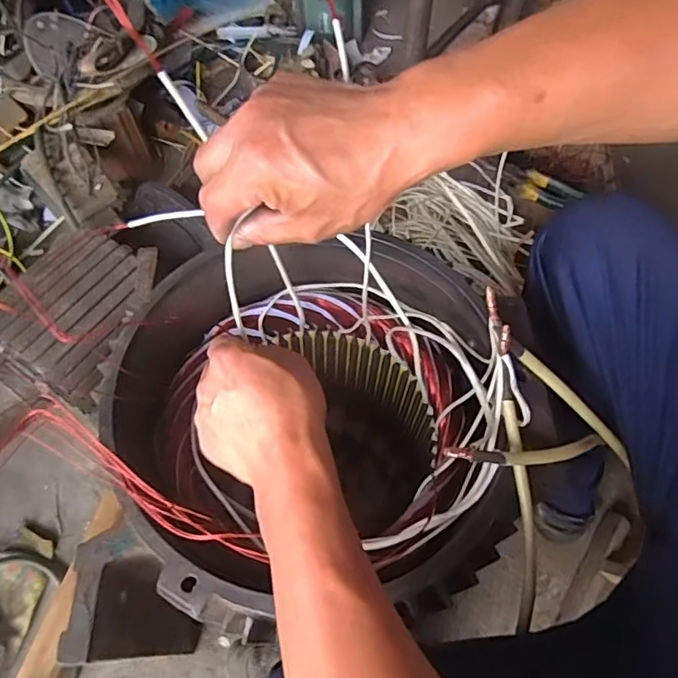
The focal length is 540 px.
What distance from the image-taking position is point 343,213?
290 millimetres

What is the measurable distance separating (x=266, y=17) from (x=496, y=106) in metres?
1.427

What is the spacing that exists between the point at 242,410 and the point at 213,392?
0.027 meters

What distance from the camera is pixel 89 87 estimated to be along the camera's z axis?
0.940 metres

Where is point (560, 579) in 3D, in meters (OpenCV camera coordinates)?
(0.316, 0.343, 0.769)

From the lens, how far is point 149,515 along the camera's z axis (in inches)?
15.60

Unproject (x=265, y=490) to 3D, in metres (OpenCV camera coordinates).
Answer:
(-0.043, 0.089, 0.318)

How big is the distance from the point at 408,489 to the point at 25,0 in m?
1.137

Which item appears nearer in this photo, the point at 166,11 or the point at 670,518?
the point at 670,518

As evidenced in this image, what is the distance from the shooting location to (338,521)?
0.291 m

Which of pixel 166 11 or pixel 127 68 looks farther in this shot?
pixel 166 11

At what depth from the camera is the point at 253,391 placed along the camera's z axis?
340 mm

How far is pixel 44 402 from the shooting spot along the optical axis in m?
0.826

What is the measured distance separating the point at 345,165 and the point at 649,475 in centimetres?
36.1

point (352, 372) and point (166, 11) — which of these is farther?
point (166, 11)

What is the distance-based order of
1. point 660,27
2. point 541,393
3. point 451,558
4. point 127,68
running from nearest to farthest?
1. point 660,27
2. point 451,558
3. point 541,393
4. point 127,68

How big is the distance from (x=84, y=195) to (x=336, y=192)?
0.883m

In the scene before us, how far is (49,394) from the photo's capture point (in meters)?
0.814

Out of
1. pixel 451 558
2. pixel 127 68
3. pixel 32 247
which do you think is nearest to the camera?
pixel 451 558

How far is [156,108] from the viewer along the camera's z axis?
126.2 cm

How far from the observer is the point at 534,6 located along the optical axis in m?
1.399

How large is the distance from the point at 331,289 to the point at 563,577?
549 mm

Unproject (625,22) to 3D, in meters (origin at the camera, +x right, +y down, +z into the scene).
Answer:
(0.135, -0.149, 0.255)
